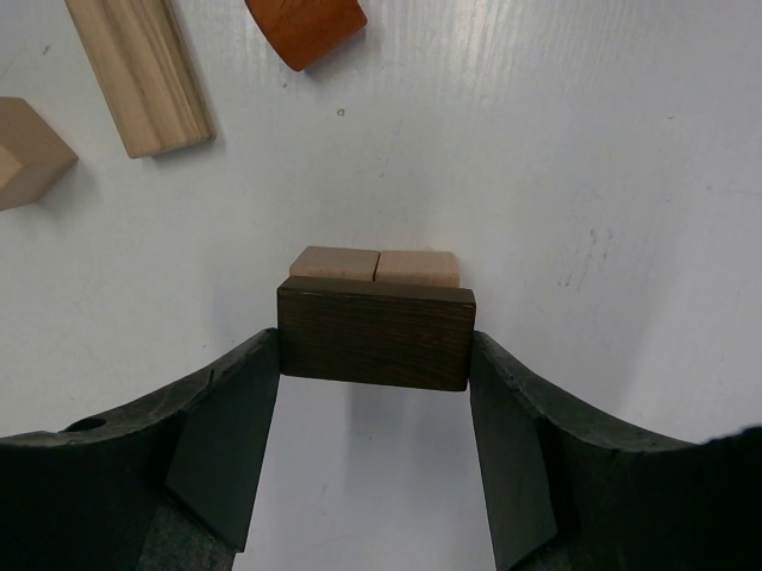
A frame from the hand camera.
Does the right half of the photo contain less or more of the pale tan wood block seen at x=131, y=38 than the left half? Answer in JSON.
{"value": "less"}
Turn this photo 90° to the right: does the dark brown wood block seen at x=345, y=330 end up below or above the pale tan wood block seen at x=131, y=38? Answer in JSON.
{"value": "below"}
Which of the pale tan wood block seen at x=131, y=38 or the dark brown wood block seen at x=345, y=330 would a wiper moving upward from the image's bottom border reach sooner? Answer in JSON.
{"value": "the dark brown wood block"}
If fog creeps into the image from the bottom edge, which of the dark brown wood block seen at x=345, y=330 or the pale tan wood block seen at x=131, y=38 is swallowed first? Answer in JSON.
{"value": "the dark brown wood block"}
